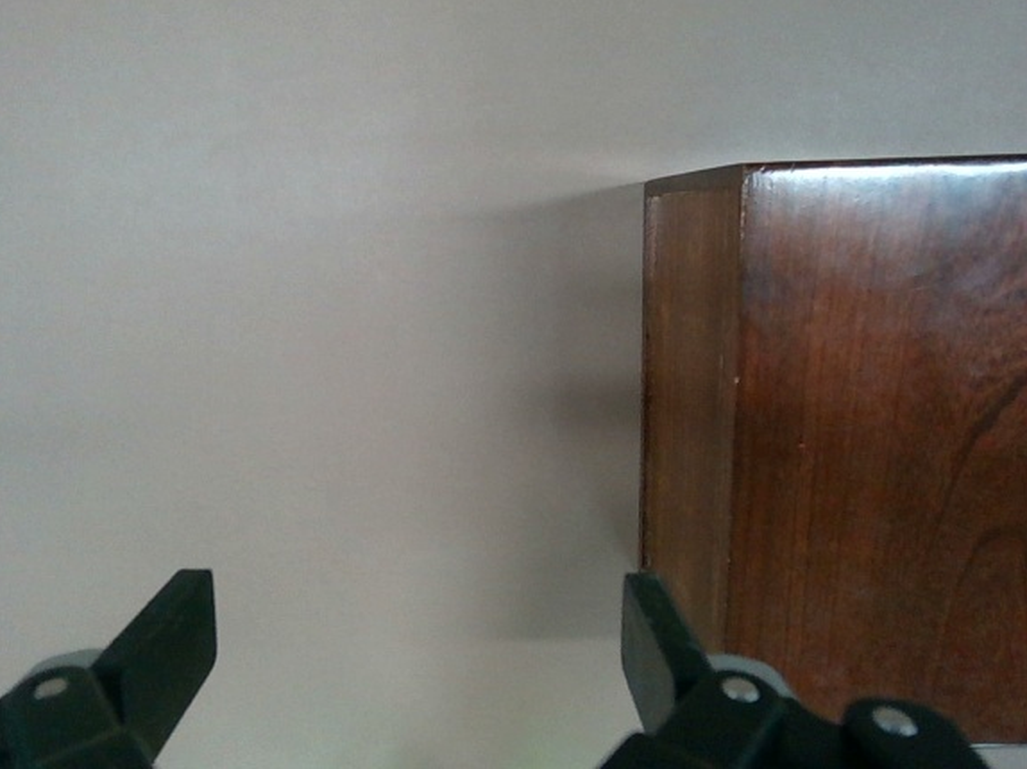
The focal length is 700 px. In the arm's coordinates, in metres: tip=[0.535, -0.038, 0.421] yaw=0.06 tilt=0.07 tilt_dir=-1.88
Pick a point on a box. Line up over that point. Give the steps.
Box: pixel (689, 394)
Spot straight below the gripper: (462, 344)
Gap right in the image ≈ 0.153 m
Gap up in the image ≈ -0.016 m
Image right, in the arm's axes = (cos(yaw), sin(yaw)) = (cos(0.06), sin(0.06)) = (0.998, 0.060)
Image up, in the arm's axes = (-sin(yaw), cos(yaw)) = (-0.060, 0.998)
Move = gap right * image right + gap up * image up = 0.153 * (0.998, 0.060) + (-0.016) * (-0.060, 0.998) = (0.154, -0.007) m
Target = tip + move = (0.535, -0.038) + (0.154, -0.007) = (0.689, -0.045) m
Length of the move = sqrt(0.154^2 + (-0.007)^2) = 0.154 m
Lined up to begin with (within 0.02 m)? 0.154 >= 0.02, so no
